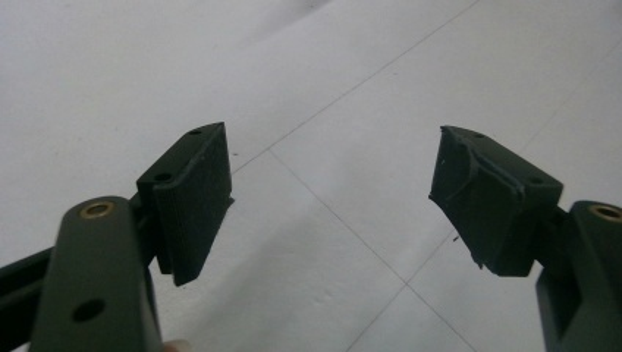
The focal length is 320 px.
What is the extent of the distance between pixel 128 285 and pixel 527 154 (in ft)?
0.620

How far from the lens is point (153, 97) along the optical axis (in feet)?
0.596

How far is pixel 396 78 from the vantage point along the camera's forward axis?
195mm

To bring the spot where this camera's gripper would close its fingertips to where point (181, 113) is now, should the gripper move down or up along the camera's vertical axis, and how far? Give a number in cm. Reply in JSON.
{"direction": "up", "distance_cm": 3.0}

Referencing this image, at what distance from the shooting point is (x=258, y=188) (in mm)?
155

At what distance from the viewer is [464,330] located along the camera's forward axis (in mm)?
125

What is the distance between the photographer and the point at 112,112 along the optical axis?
17.5cm

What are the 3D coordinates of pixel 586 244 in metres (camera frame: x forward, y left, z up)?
(0.063, -0.055, -0.014)

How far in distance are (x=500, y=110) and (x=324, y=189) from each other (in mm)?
117

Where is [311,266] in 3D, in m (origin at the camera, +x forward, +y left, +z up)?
(0.137, 0.000, -0.039)

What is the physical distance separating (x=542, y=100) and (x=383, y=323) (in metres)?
0.164

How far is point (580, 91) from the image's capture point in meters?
0.195

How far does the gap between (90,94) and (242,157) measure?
0.100m

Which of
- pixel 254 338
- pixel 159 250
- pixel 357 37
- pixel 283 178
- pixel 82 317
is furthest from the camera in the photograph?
pixel 357 37

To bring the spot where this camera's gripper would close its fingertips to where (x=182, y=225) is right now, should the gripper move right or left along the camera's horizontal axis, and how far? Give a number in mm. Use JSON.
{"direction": "left", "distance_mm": 35}

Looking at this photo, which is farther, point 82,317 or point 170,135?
point 170,135

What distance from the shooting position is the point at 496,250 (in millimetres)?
82

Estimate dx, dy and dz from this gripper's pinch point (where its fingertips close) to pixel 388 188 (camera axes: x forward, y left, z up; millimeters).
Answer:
(50, -33, -11)

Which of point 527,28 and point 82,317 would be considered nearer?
point 82,317

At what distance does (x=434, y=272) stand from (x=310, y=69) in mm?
135

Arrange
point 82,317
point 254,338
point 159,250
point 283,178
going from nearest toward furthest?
point 82,317
point 159,250
point 254,338
point 283,178

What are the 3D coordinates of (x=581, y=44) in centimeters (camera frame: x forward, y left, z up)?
(21.7, -18.6, 9.0)

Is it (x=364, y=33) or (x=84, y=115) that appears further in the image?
(x=364, y=33)

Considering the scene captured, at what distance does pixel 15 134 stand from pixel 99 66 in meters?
0.058

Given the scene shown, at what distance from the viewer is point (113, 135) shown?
16.7 centimetres

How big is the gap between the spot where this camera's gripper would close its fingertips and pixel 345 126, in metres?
0.073

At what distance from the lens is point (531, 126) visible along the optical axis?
17.9 cm
